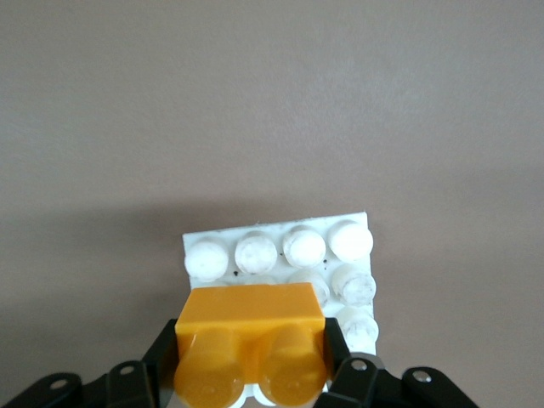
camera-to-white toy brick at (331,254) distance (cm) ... 22
